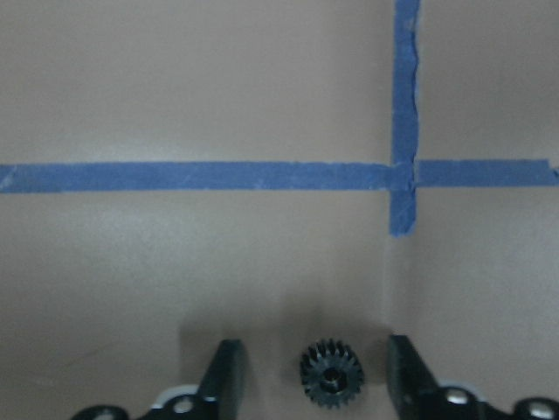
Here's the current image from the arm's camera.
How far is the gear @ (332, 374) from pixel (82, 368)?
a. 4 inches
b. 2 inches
a
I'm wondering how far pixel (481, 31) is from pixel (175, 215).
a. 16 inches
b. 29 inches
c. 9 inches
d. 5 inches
d
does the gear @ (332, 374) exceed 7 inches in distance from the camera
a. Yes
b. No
b
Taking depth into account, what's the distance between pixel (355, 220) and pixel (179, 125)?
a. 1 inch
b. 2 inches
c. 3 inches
c
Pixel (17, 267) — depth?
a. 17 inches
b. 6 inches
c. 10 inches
b
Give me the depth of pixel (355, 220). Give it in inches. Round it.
6 inches.
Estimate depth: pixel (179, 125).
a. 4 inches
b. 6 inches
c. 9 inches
b
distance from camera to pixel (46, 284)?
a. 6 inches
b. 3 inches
a
